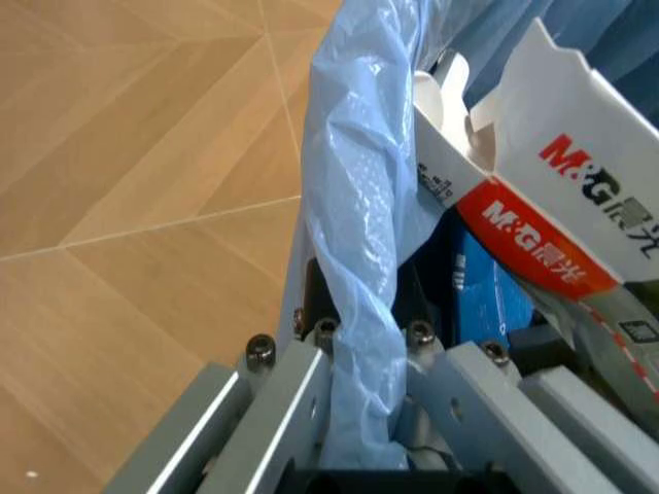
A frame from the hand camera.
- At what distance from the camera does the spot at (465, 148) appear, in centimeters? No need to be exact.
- 14 centimetres.
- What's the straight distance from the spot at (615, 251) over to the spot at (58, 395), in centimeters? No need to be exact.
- 59 centimetres.
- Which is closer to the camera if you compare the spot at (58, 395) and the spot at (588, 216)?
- The spot at (588, 216).
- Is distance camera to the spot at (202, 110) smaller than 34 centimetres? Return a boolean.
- False
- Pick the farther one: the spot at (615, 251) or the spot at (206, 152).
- The spot at (206, 152).
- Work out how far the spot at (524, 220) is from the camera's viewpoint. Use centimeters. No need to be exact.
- 13 centimetres.
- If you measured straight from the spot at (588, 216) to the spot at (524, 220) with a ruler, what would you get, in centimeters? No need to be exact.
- 2 centimetres.
